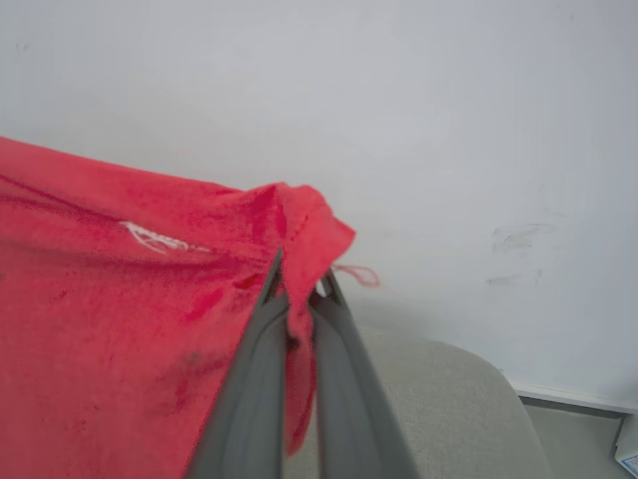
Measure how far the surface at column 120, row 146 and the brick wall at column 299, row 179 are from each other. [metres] I can't spot any brick wall.
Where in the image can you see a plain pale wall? column 470, row 100
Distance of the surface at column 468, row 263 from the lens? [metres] 0.549 m.
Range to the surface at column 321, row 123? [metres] 0.425 m.
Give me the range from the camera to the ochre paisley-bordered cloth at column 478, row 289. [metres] This photo doesn't show any ochre paisley-bordered cloth.
